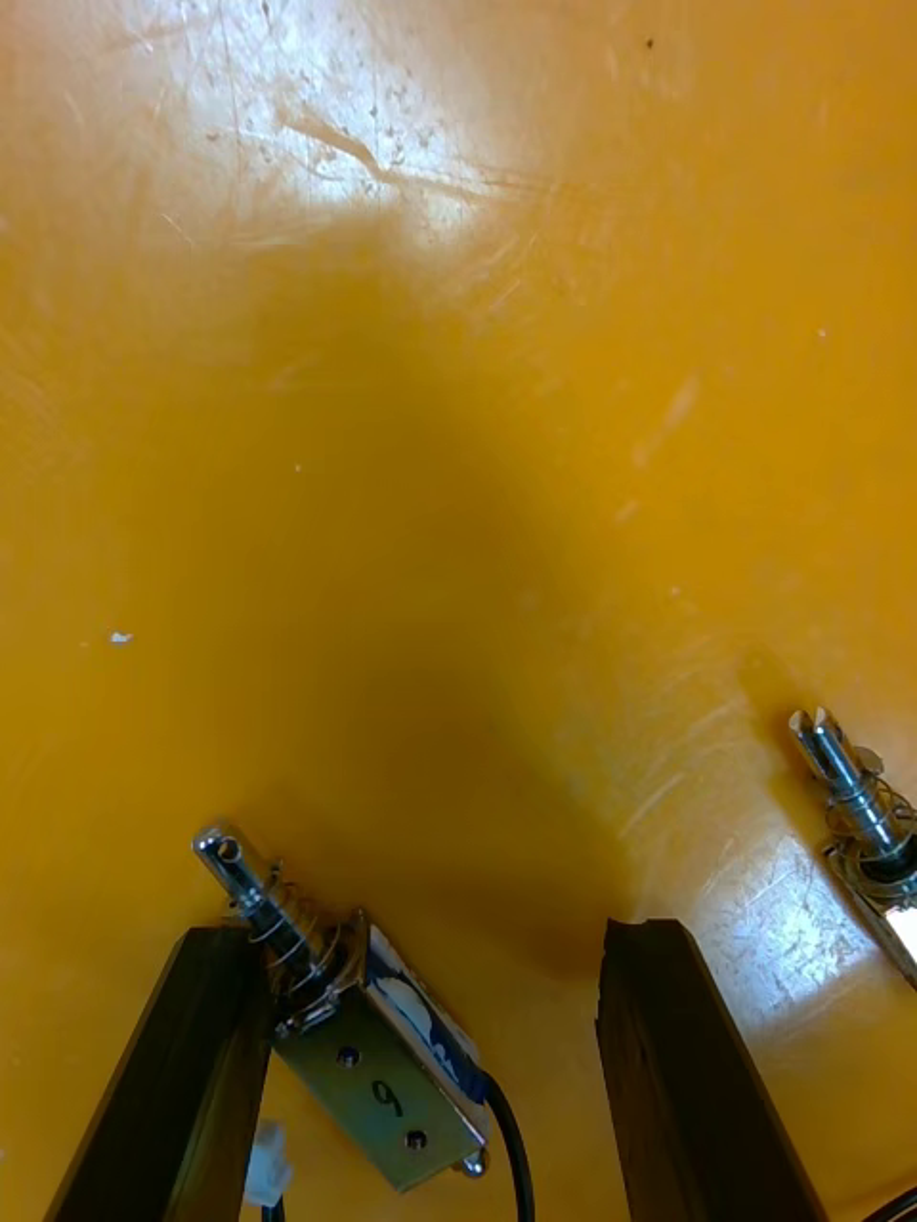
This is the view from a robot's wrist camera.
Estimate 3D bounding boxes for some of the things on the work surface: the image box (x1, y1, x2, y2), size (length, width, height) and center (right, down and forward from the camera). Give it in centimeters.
1. metal solenoid: [193, 823, 489, 1190], [5.0, 1.6, 1.9], [-1.4, 4.8, 9.4] cm

